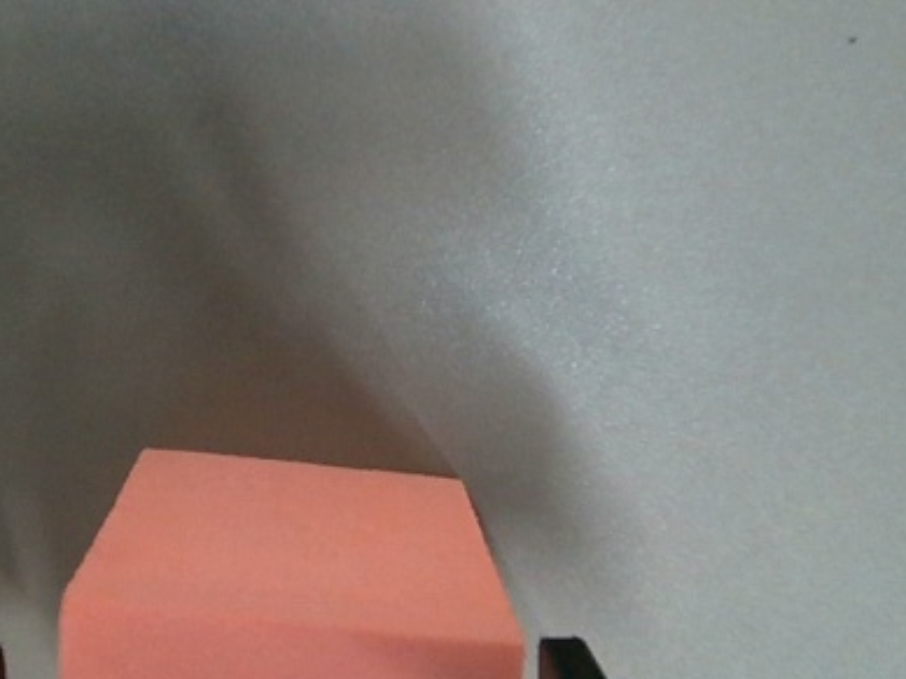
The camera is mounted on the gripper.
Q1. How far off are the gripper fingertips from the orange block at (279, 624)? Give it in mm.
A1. approx. 54 millimetres

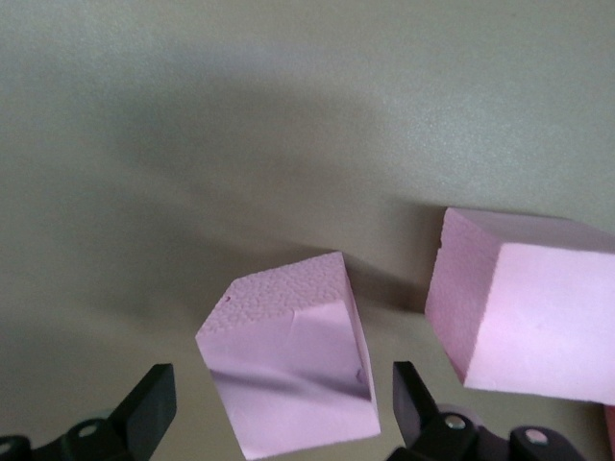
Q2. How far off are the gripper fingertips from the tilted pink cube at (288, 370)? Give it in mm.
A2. approx. 28 millimetres

